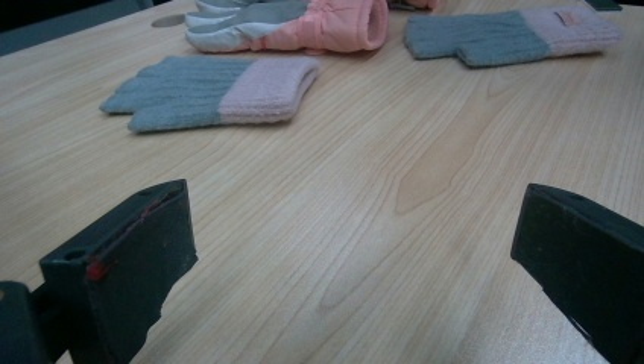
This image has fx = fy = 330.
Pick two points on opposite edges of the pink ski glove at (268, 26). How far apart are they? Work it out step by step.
True size ≈ 19.1 cm
Opposite edges: (189, 26), (386, 26)
Size in pixels = 386 - 189 = 197 px
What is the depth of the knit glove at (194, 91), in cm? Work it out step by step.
True size ≈ 15.7 cm
Opposite edges: (110, 98), (312, 82)
Size in pixels = √((312 - 110)² + (98 - 82)²) = 203 px
Distance from the camera = focal length × true size / size in pixels = 330 × 15.7 / 203 = 25.5 cm
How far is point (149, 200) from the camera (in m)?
0.077
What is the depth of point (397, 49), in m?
0.296
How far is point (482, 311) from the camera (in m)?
0.123
